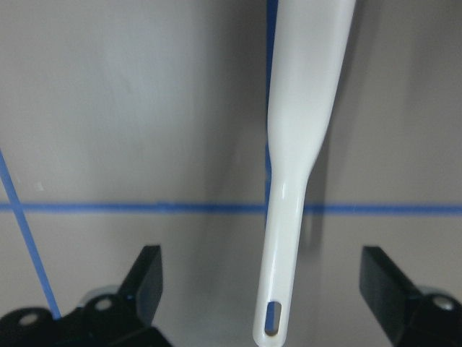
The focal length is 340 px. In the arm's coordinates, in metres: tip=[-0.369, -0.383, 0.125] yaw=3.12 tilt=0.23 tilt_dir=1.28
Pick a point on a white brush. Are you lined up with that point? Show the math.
White brush: pixel (312, 27)
Where the gripper would land: (263, 155)
Error right in the picture ≈ 0.024 m
Error up in the picture ≈ 0.097 m
Picture right, in the arm's axes = (cos(yaw), sin(yaw)) = (cos(3.12), sin(3.12)) = (-1.000, 0.022)
Picture up, in the arm's axes = (-sin(yaw), cos(yaw)) = (-0.022, -1.000)
Move = error right × picture right + error up × picture up = 0.024 × (-1.000, 0.022) + 0.097 × (-0.022, -1.000) = (-0.026, -0.096) m
New position = tip + move = (-0.369, -0.383) + (-0.026, -0.096) = (-0.395, -0.479) m
Distance to move = √((-0.026)² + (-0.096)²) = 0.099 m
Lined up (within 0.02 m)? 0.099 ≥ 0.02, so no
